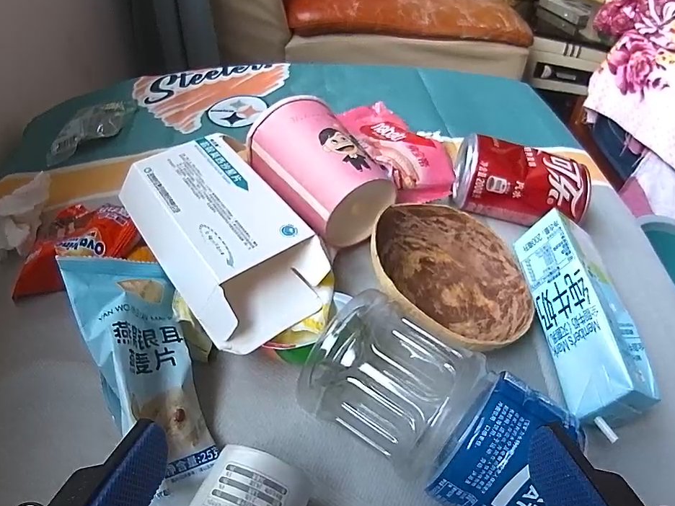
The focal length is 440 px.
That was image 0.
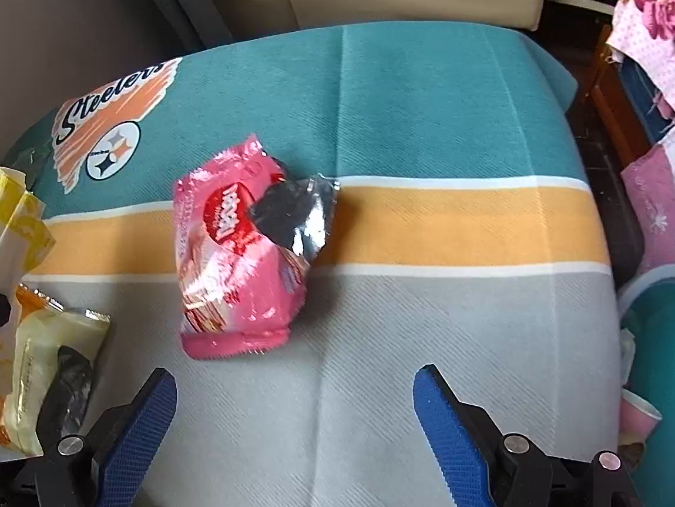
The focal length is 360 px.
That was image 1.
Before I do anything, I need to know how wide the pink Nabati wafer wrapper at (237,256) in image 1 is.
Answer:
7.6 centimetres
